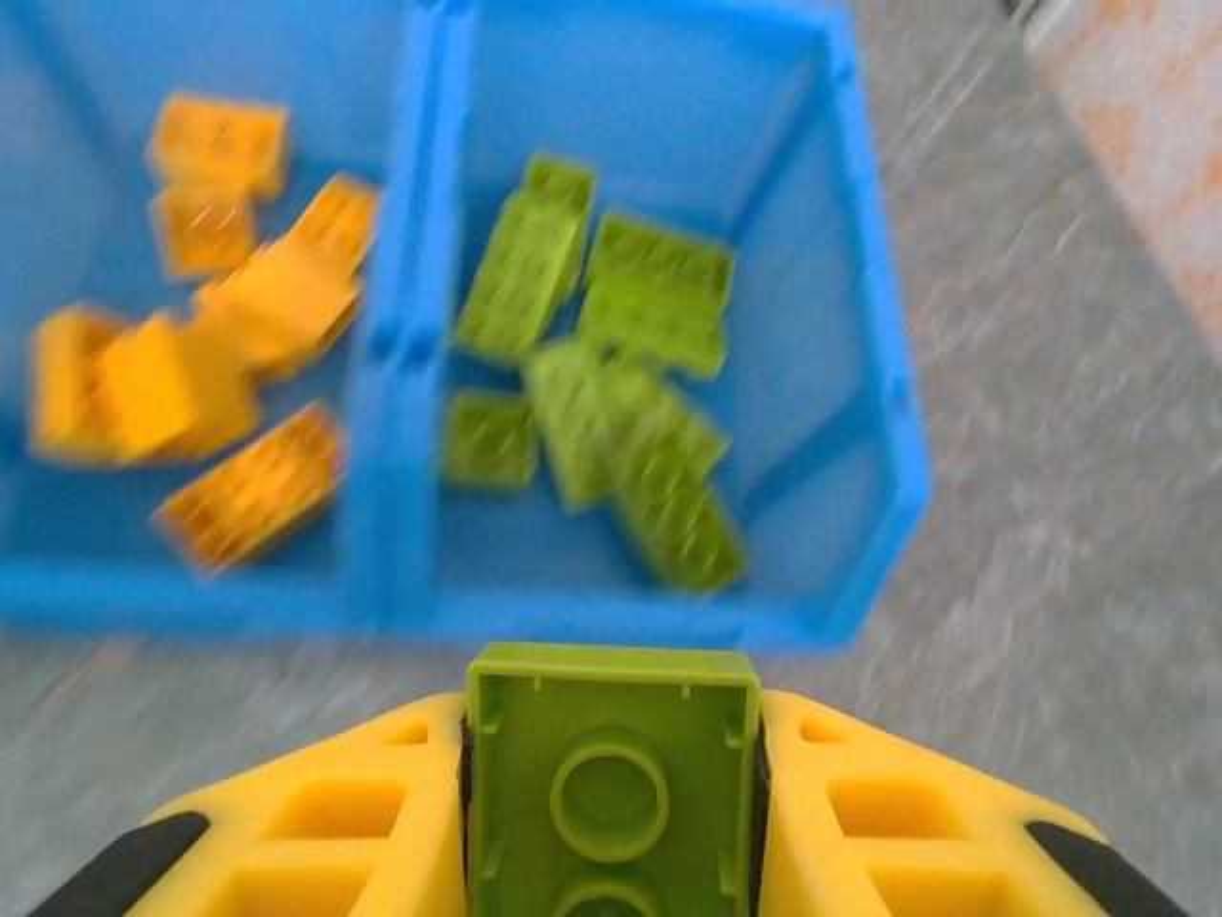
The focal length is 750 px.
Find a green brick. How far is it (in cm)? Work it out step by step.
Pixel: (676, 335)
Edge pixels: (584, 299), (724, 352)
Size in the image = √((724 - 584)² + (352 - 299)²) = 150 px
Physical size ≈ 6.5 cm
Depth = focal length × physical size / size in the image = 750 × 6.5 / 150 = 32.5 cm
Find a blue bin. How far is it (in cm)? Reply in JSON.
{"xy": [715, 109], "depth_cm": 31.9}
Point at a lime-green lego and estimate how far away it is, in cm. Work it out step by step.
Pixel: (489, 428)
Edge pixels: (488, 485), (496, 392)
Size in the image = √((496 - 488)² + (485 - 392)²) = 93 px
Physical size ≈ 3.6 cm
Depth = focal length × physical size / size in the image = 750 × 3.6 / 93 = 29.0 cm
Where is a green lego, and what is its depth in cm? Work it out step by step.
Pixel: (520, 276)
Edge pixels: (489, 360), (547, 204)
Size in the image = √((547 - 489)² + (360 - 204)²) = 166 px
Physical size ≈ 6.7 cm
Depth = focal length × physical size / size in the image = 750 × 6.7 / 166 = 30.3 cm
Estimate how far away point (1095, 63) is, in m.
0.519
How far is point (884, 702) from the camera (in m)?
0.307
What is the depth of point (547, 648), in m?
0.086
